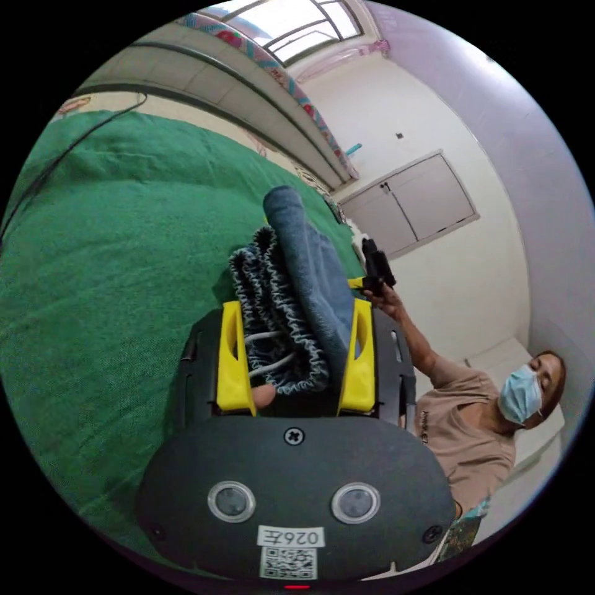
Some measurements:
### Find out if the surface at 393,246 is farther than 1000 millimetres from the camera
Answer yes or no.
Yes

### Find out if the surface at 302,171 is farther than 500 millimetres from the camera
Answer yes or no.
Yes

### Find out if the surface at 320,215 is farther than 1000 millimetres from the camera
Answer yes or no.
No

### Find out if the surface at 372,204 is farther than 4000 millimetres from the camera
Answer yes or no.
No

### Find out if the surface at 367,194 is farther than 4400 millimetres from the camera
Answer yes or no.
No

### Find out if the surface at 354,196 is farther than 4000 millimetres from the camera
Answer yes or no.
No

